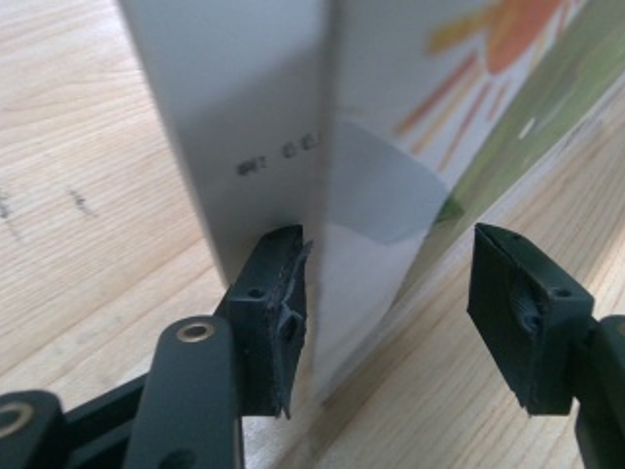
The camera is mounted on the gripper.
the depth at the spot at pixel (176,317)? 13.0 cm
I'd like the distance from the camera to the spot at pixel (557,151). 17.0 cm
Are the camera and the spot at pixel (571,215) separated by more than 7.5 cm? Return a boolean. true
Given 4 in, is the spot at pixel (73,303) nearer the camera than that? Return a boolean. false
